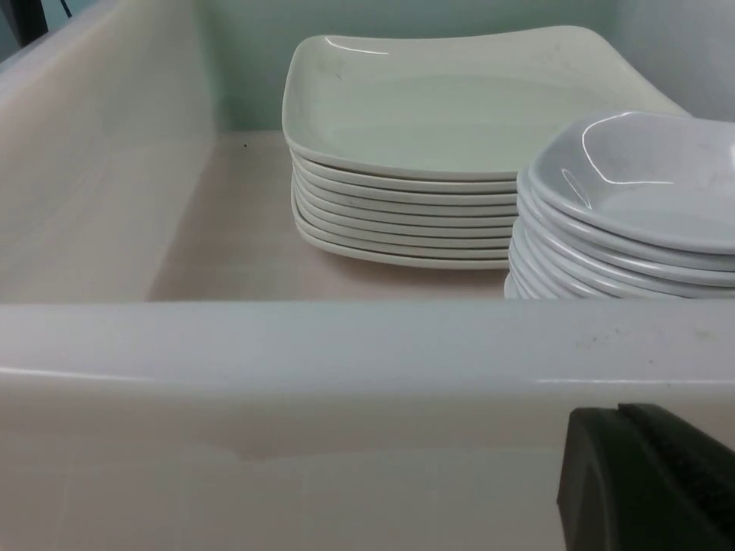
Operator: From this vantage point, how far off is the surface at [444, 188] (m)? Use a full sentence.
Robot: The depth of the surface at [444, 188] is 0.363 m.
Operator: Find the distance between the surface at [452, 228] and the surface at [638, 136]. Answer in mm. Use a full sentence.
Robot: Between the surface at [452, 228] and the surface at [638, 136], the distance is 102 mm.
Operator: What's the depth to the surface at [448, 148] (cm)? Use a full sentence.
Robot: The surface at [448, 148] appears at a camera distance of 45.5 cm.
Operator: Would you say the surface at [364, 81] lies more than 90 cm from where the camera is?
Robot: no
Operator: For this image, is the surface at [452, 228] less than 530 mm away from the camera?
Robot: yes
